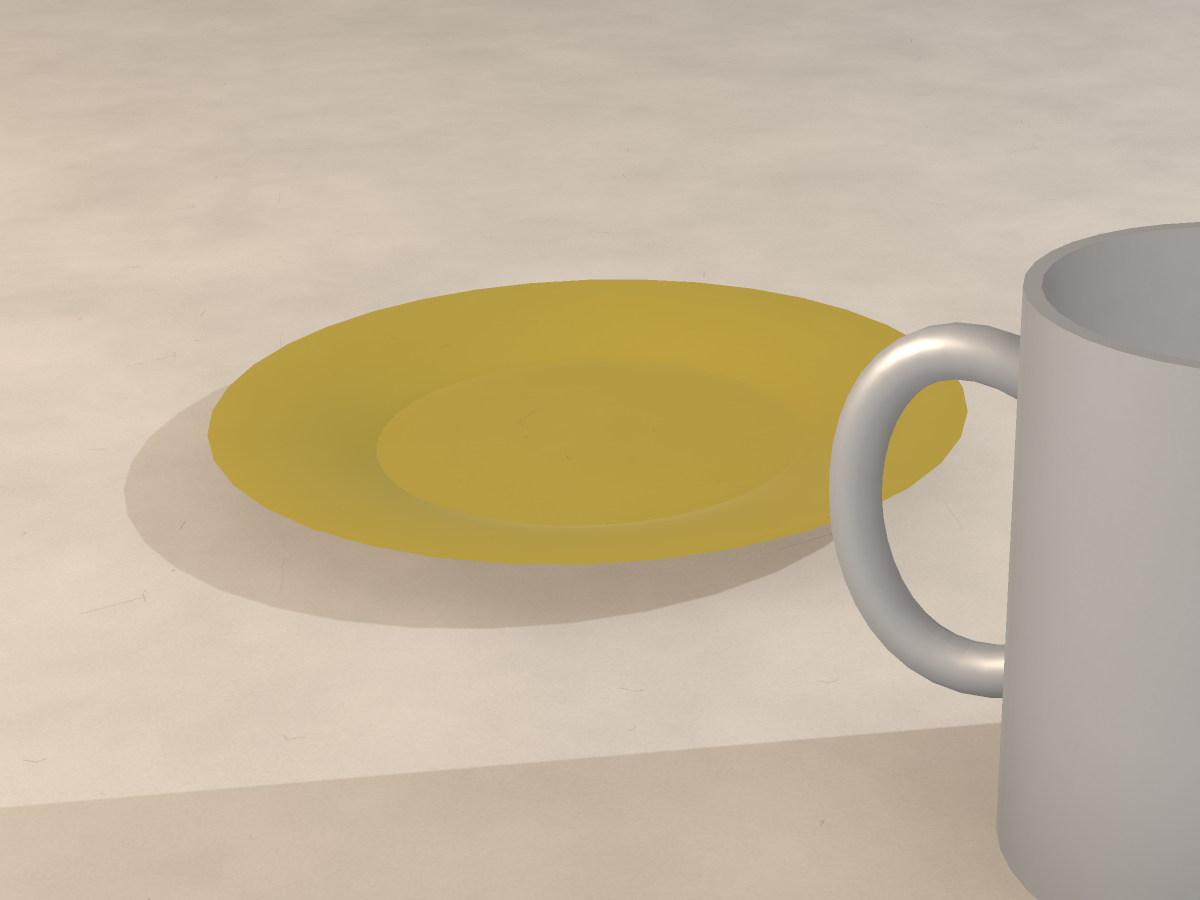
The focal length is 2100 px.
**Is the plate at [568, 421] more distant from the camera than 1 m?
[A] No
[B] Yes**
A

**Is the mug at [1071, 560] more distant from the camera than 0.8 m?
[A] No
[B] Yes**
A

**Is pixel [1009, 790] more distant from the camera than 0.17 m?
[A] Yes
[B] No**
A

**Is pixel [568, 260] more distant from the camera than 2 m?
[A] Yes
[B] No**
B

